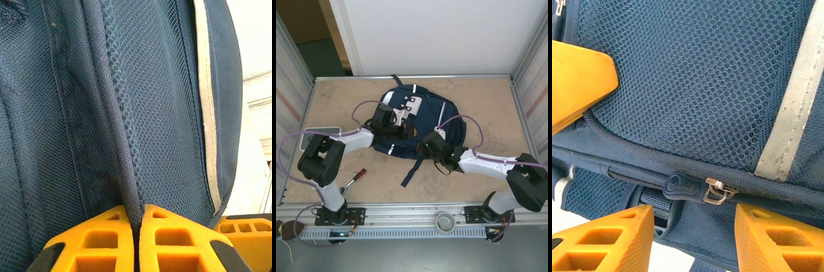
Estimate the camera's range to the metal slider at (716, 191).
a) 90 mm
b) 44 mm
a)
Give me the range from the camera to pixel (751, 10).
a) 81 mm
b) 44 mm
a)
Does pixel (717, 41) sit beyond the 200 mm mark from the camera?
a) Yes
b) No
b)
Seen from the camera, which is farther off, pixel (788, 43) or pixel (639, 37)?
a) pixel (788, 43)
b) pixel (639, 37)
b)
